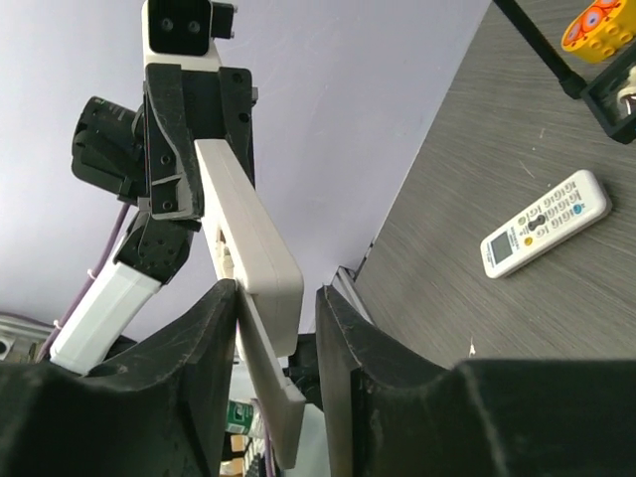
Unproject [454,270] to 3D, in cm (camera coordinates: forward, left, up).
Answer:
(54.7, -16.8, -4.0)

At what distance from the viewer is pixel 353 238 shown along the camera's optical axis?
856 mm

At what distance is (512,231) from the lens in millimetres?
446

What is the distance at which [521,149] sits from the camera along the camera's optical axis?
50.2 centimetres

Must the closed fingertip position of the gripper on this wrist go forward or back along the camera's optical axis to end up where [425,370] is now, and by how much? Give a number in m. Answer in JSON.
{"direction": "back", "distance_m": 0.076}

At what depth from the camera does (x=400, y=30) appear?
71.3 cm

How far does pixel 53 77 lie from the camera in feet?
2.082

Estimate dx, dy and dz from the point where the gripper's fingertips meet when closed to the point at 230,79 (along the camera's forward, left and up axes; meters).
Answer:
(0.131, 0.044, 0.122)

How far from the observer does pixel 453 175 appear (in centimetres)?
60.8

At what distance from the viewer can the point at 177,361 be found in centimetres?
7.6

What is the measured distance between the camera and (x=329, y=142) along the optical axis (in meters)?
0.767

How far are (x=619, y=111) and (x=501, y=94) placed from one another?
0.624 feet

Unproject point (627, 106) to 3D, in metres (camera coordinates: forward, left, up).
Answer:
(0.384, -0.263, 0.112)

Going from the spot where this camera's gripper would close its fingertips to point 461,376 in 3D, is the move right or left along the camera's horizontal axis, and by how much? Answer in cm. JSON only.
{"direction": "right", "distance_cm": 2.6}

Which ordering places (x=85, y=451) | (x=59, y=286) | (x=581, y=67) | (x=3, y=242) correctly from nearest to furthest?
(x=85, y=451) < (x=581, y=67) < (x=3, y=242) < (x=59, y=286)

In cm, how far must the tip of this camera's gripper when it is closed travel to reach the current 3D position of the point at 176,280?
72.2

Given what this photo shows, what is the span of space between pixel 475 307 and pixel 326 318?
0.426 metres

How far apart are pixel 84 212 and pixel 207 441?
76.0cm

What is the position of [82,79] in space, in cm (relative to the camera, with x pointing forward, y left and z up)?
(64.3, 36.9, 25.0)

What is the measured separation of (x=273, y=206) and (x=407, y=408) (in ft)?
2.494

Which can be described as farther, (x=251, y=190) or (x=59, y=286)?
(x=59, y=286)

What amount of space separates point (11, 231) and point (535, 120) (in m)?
0.820

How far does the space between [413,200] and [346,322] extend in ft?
2.001

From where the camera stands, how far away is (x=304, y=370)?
1.723 ft

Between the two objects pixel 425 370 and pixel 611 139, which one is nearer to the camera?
pixel 425 370

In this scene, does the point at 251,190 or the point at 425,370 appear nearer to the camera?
the point at 425,370

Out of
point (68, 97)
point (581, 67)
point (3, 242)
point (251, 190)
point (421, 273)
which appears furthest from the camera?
point (3, 242)
